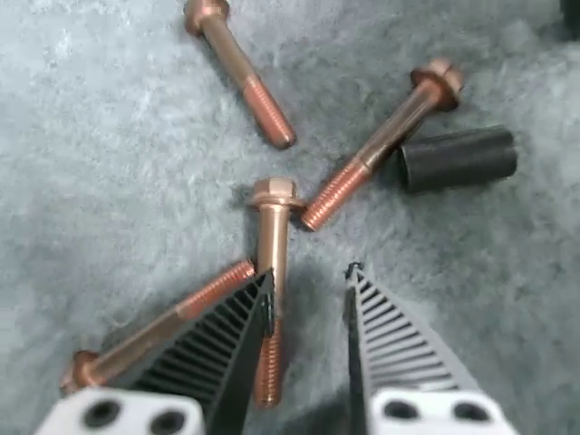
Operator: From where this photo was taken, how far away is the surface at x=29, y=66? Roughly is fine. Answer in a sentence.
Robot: Measured from the camera, the surface at x=29, y=66 is 7 inches away.
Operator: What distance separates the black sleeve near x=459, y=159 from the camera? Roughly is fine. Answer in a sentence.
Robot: The camera sees the black sleeve near x=459, y=159 at a depth of 5 inches.
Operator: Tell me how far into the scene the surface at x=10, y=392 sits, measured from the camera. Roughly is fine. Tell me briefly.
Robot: The surface at x=10, y=392 is at a depth of 6 inches.
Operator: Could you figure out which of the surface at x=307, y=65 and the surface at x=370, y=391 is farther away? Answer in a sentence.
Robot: Ranking the surface at x=307, y=65 and the surface at x=370, y=391 by depth, the farther comes out as the surface at x=307, y=65.
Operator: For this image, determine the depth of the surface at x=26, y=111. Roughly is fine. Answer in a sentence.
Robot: The range from the camera to the surface at x=26, y=111 is 7 inches.
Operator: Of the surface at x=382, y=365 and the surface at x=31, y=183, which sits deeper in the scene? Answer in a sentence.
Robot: Of the two, the surface at x=382, y=365 and the surface at x=31, y=183, the farther is the surface at x=31, y=183.
